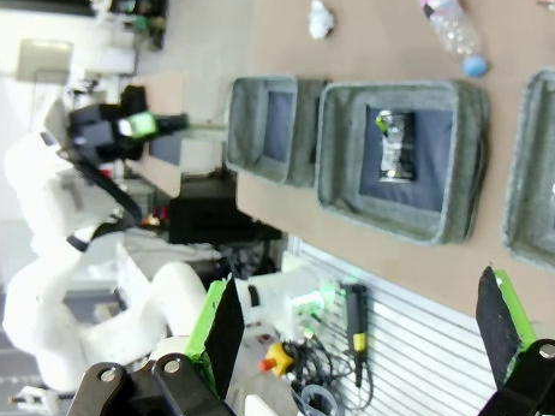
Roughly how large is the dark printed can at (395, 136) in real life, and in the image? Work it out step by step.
True span ~ 11.0 cm
Edge pixels: (394, 111), (398, 182)
Apparent span = sqrt((398 - 394)**2 + (182 - 111)**2) = 71 px
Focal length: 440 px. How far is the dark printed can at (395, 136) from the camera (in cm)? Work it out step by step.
Distance from the camera = focal length * true span / apparent span = 440 * 11.0 / 71 = 68.2 cm
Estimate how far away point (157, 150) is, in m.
2.220
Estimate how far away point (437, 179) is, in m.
0.654
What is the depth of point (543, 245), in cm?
49.7
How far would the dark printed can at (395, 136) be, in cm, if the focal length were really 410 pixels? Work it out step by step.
Distance from the camera = focal length * true span / apparent span = 410 * 11.0 / 71 = 63.5 cm
